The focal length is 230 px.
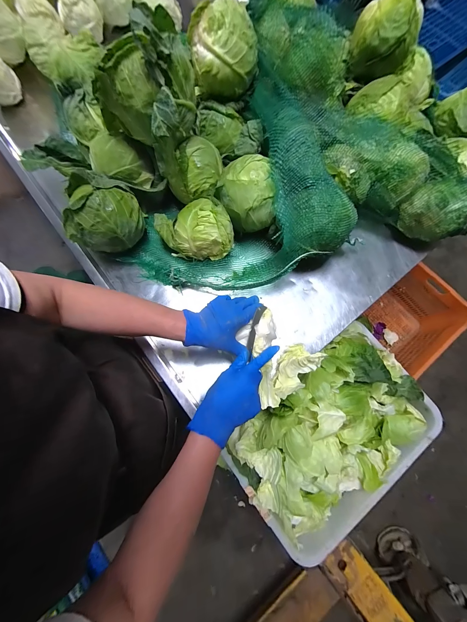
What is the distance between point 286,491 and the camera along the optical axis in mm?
615

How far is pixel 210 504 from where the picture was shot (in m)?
1.231

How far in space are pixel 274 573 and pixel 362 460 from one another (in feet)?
3.390

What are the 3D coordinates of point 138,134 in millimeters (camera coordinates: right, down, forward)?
(-202, -378, 488)

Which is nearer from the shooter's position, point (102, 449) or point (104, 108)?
point (102, 449)

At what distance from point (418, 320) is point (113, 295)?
1639 millimetres

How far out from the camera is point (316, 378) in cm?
60.1

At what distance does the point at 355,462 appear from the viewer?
718mm

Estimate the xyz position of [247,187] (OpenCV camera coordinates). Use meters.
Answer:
(0.030, -0.260, 0.479)

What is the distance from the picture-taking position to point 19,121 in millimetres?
730

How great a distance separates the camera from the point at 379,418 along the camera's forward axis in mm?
706

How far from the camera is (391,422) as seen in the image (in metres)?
0.714

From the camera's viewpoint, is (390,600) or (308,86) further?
(390,600)

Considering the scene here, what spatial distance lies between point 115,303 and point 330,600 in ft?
5.234

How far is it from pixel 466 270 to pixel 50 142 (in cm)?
246.9

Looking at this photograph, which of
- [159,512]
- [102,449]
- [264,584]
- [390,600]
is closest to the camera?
[102,449]

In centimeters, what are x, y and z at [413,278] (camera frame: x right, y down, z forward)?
(102.2, -18.6, 129.1)

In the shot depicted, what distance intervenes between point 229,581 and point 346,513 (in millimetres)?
1010

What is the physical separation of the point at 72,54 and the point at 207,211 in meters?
0.551

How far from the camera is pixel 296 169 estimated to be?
0.458 m

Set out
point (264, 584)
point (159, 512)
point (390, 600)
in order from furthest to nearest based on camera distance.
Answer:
point (264, 584) → point (390, 600) → point (159, 512)

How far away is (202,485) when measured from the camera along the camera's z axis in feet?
1.047

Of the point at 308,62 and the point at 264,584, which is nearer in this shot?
the point at 308,62
